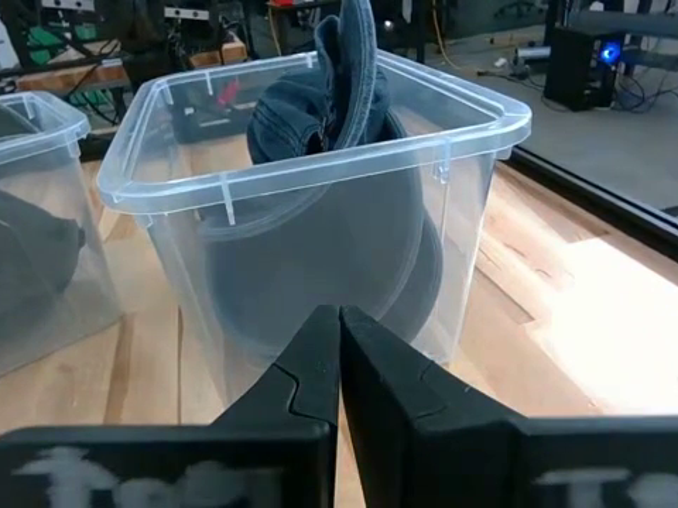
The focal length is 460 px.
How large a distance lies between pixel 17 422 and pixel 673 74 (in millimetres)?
4426

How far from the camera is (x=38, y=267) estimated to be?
0.914ft

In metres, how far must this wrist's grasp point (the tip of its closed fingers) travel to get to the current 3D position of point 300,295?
0.114

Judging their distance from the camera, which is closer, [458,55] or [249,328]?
[249,328]

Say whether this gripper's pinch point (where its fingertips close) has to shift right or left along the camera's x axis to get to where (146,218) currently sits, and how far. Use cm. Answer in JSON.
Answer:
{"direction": "left", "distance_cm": 7.8}

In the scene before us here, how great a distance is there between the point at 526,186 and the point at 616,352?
228 mm

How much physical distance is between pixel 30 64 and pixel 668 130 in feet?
11.309

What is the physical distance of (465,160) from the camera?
7.98 inches

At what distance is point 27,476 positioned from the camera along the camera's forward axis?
0.032 metres

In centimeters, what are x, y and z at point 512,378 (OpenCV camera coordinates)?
(9.8, 7.1, 27.1)

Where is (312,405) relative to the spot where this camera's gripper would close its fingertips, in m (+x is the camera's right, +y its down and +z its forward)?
(-0.005, 0.002, -0.048)

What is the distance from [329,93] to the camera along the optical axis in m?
0.283

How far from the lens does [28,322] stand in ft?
0.946

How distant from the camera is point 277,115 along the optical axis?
310 millimetres

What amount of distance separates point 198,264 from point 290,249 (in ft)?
0.134

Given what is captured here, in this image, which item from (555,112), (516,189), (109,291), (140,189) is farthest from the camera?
(555,112)

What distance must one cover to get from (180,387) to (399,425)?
0.247 metres

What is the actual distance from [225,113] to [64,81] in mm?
1481

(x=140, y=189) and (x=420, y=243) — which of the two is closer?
(x=140, y=189)

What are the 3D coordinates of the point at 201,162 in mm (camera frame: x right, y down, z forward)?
(-120, -79, 392)

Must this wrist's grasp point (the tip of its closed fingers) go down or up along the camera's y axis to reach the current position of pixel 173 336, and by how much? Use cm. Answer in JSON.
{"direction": "down", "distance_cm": 4.0}

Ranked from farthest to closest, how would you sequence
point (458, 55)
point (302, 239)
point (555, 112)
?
point (458, 55) > point (555, 112) > point (302, 239)

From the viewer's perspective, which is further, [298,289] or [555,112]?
[555,112]

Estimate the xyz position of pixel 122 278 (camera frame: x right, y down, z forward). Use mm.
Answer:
(-188, 21, 385)

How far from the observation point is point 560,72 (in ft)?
11.526

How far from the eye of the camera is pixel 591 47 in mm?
3220

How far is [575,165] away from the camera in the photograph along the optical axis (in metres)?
2.635
